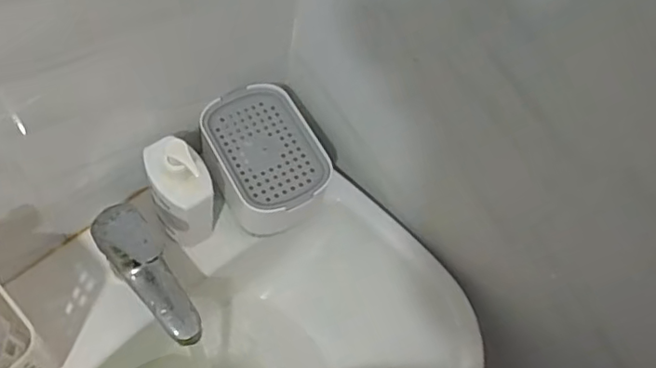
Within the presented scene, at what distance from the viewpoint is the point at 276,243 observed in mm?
674

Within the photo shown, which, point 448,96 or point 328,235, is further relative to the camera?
point 328,235

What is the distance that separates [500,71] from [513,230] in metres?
0.151

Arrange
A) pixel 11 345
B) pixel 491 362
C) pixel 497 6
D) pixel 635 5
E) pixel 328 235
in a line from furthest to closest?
pixel 328 235 > pixel 491 362 > pixel 11 345 > pixel 497 6 > pixel 635 5

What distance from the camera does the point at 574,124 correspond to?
0.410 meters

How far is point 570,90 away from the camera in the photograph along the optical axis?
398 millimetres

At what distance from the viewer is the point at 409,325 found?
613 millimetres

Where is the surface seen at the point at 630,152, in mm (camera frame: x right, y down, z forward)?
(191, -21, 393)

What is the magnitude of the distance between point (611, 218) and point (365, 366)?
30.9cm

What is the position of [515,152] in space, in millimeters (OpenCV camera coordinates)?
(143, -25, 468)

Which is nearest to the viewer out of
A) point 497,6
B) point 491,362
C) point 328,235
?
point 497,6

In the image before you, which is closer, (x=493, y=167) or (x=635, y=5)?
(x=635, y=5)

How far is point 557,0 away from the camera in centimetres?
36.5

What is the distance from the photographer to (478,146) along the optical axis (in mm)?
501

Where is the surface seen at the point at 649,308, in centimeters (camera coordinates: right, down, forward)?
(23.3, 9.0, 46.0)

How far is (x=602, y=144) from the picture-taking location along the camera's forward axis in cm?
40.4

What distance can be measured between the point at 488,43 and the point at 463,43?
2.2 cm

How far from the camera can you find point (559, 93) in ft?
1.328

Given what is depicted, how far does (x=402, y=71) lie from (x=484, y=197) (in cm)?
13.2

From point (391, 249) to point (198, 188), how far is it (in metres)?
0.223

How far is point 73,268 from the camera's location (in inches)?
21.71

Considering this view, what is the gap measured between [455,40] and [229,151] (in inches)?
9.49

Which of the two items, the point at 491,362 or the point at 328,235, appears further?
the point at 328,235
